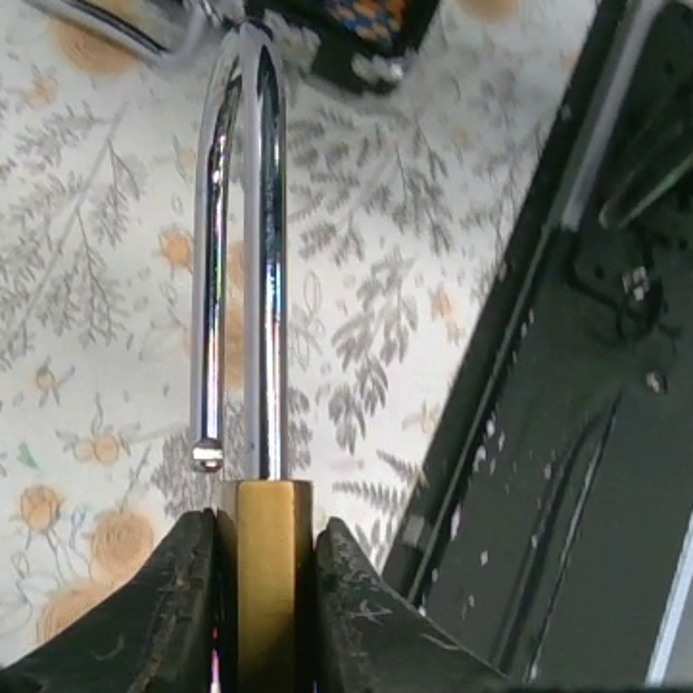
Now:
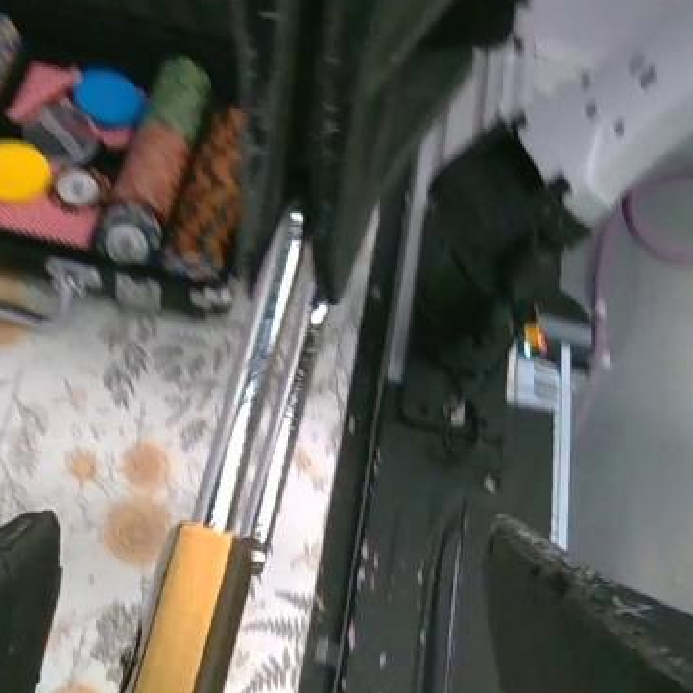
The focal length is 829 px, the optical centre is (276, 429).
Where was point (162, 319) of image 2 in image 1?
[305, 85]
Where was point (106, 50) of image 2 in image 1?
out of view
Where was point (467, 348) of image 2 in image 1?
[669, 208]
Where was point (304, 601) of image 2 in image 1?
[409, 471]
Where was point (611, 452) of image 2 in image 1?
out of view
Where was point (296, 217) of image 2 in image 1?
moved
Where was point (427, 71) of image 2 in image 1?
moved
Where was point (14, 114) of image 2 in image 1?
out of view
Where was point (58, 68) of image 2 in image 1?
out of view
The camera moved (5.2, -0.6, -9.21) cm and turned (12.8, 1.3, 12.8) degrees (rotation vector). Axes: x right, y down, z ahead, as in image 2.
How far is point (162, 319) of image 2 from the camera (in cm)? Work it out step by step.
Match in image 1: (305, 85)
Lens distortion: small
With the camera's turn undone = (305, 85) rotated by (-12.8, -1.3, -12.8) degrees = (233, 289)
Parallax in x = 233 - 162 = 71 px
Pixels from centre = 233 - 276 = -43 px
Depth = (focal length * move right - pixels from centre * move ahead) / parallax = (829 * 5.2 - (-43) * (-9.21)) / 71 = (4310.8 - 396.03) / 71 = 3914.77 / 71 = 55.1 cm
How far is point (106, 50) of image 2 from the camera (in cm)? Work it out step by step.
Match in image 1: out of view, so can't triangulate
Estimated depth ~ 62.3 cm
